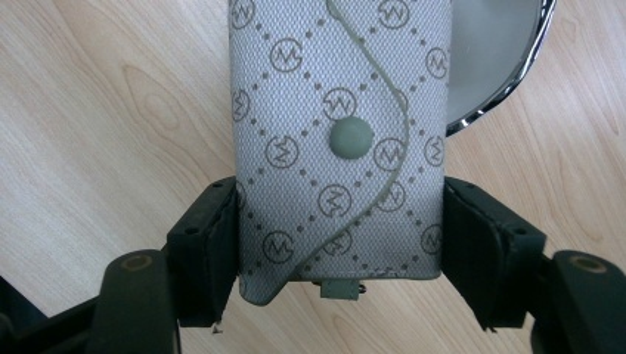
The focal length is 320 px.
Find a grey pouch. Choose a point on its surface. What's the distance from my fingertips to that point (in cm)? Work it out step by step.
Where the fingertips would meet: at (337, 195), depth ≈ 11.2 cm
Grey pouch: at (340, 139), depth ≈ 7.9 cm
Forward = object depth − fingertip depth = 7.9 − 11.2 = -3.3 cm
Right of the fingertips ≈ -0.2 cm
Down from the fingertips ≈ -1.6 cm
Straight-line distance = √(forward² + right² + down²) = √((-3.3)² + (-0.2)² + (-1.6)²) = 3.7 cm
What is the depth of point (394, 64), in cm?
7.8
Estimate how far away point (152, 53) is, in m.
0.189
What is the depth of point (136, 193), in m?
0.197
